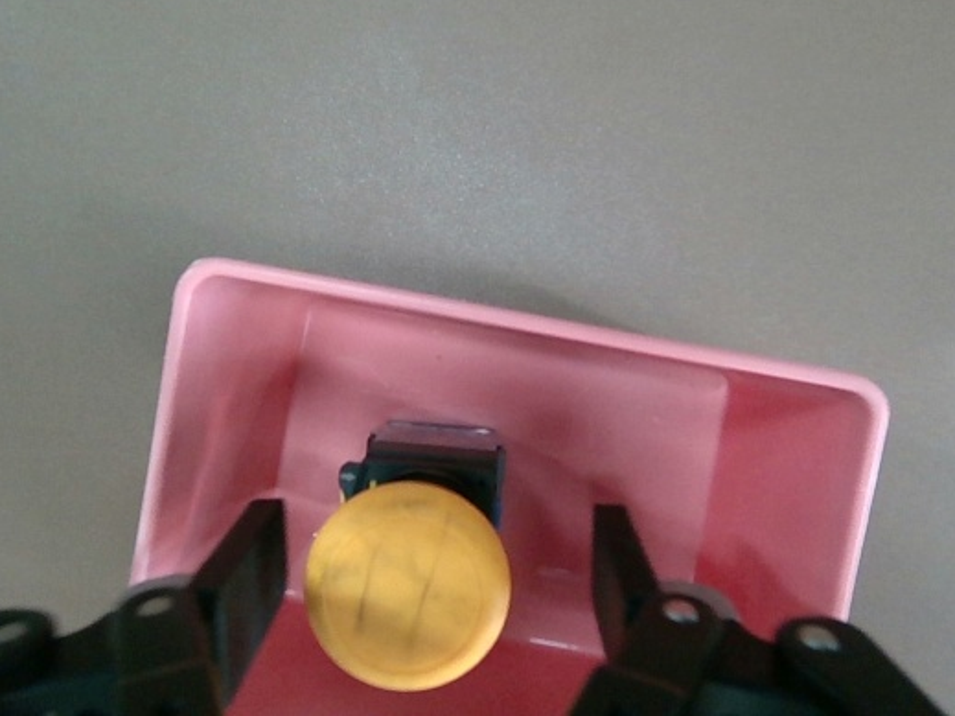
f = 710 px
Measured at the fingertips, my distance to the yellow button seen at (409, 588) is 3 cm.
